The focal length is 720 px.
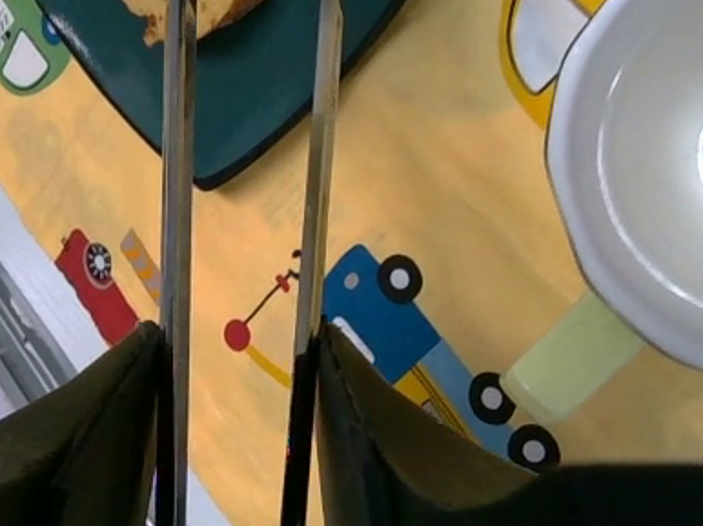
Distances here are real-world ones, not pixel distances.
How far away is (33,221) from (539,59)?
270 mm

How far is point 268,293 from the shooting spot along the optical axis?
30.4 centimetres

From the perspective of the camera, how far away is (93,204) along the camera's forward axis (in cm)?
34.7

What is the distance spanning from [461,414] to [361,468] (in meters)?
0.199

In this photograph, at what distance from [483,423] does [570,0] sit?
148mm

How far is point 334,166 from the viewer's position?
28.2cm

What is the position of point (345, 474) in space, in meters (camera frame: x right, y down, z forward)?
(-0.001, 0.027, 0.092)

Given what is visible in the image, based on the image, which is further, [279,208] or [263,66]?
[279,208]

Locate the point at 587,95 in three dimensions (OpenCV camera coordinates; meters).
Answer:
(0.042, -0.030, 0.134)

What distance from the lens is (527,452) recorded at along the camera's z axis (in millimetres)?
262

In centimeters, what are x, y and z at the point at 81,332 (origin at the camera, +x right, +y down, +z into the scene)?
(-14.3, 3.7, 36.3)

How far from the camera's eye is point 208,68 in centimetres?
28.7

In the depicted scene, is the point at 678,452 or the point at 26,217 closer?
the point at 678,452

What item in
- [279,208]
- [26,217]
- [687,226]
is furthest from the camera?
[26,217]

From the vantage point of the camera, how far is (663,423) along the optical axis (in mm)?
240

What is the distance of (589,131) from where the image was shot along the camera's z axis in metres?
0.135

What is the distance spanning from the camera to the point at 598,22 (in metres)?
0.131

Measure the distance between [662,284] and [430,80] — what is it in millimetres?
147

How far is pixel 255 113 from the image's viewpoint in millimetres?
277

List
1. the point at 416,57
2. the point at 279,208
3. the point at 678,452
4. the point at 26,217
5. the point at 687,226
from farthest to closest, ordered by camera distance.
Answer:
the point at 26,217, the point at 279,208, the point at 416,57, the point at 678,452, the point at 687,226

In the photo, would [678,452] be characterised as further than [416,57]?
No

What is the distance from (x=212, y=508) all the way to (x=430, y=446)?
277 millimetres

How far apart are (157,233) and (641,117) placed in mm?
243
